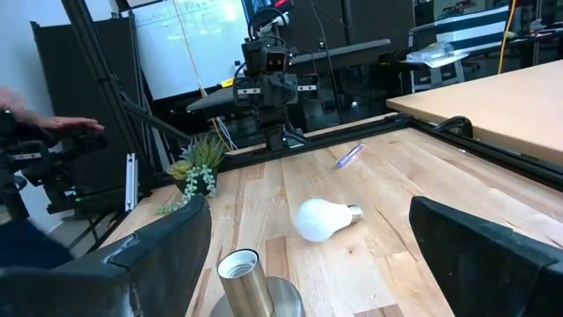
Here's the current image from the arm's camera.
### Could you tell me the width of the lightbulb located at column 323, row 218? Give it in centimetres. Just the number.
4.8

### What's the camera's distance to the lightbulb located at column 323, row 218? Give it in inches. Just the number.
15.0

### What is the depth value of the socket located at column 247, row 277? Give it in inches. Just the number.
9.3

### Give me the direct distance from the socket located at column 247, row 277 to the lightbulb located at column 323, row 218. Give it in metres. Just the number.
0.168

